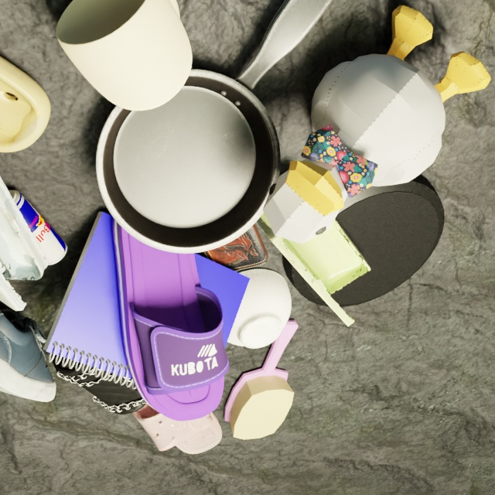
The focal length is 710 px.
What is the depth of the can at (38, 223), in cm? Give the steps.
Edges: (15, 189), (54, 264)
Physical size parallel to the image plane ~ 9.0 cm
Size in the image = sqrt((54 - 15)**2 + (264 - 189)**2) = 85 px
Depth = focal length * physical size / size in the image = 710 * 9.0 / 85 = 75.2 cm
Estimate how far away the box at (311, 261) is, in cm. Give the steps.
Edges: (261, 216), (354, 322)
Physical size parallel to the image plane ~ 16.7 cm
Size in the image = sqrt((354 - 261)**2 + (322 - 216)**2) = 141 px
Depth = focal length * physical size / size in the image = 710 * 16.7 / 141 = 84.1 cm
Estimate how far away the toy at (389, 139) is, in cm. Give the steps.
Edges: (431, 25), (268, 226)
Physical size parallel to the image plane ~ 26.4 cm
Size in the image = sqrt((431 - 268)**2 + (226 - 25)**2) = 259 px
Depth = focal length * physical size / size in the image = 710 * 26.4 / 259 = 72.4 cm
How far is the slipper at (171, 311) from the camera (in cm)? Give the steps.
Edges: (115, 227), (202, 417)
Physical size parallel to the image plane ~ 22.8 cm
Size in the image = sqrt((202 - 115)**2 + (417 - 227)**2) = 209 px
Depth = focal length * physical size / size in the image = 710 * 22.8 / 209 = 77.5 cm
